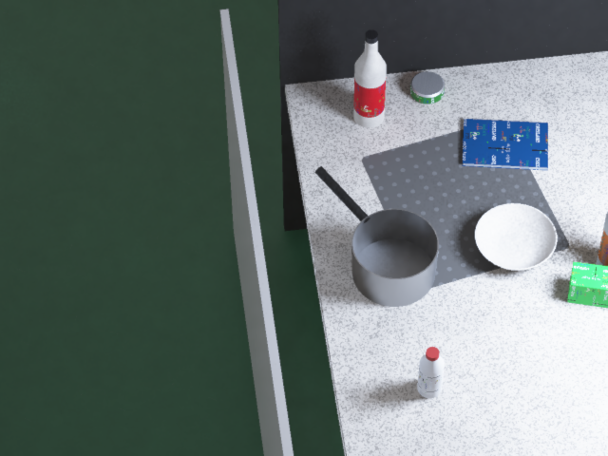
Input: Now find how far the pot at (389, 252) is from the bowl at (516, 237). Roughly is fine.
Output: 1 ft
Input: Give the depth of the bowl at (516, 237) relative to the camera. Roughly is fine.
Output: 15 ft
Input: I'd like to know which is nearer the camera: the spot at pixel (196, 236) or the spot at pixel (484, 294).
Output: The spot at pixel (484, 294)
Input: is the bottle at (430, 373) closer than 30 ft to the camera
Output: Yes
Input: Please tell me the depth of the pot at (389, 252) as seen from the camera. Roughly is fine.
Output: 15 ft
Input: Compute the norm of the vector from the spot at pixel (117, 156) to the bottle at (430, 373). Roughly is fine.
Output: 5 ft
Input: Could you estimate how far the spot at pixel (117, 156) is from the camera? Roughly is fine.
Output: 18 ft
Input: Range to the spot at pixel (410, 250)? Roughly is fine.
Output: 15 ft
